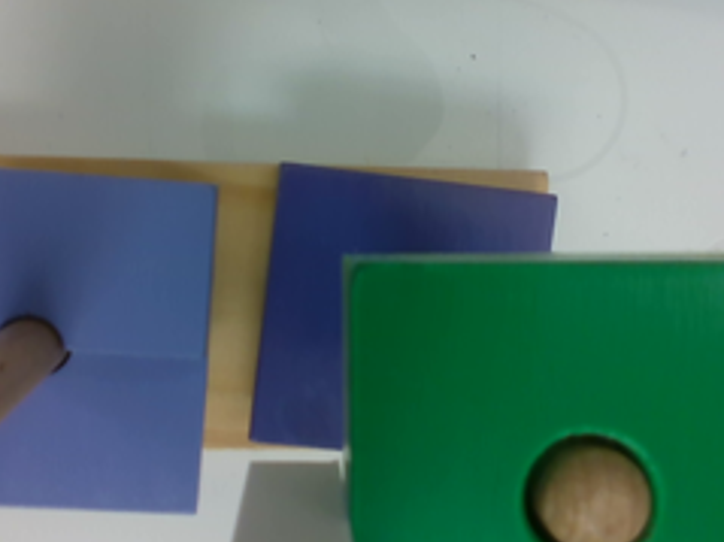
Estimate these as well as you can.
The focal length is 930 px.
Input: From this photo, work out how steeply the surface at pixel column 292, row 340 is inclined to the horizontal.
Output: approximately 7 degrees
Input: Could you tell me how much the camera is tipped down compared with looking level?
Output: approximately 82 degrees
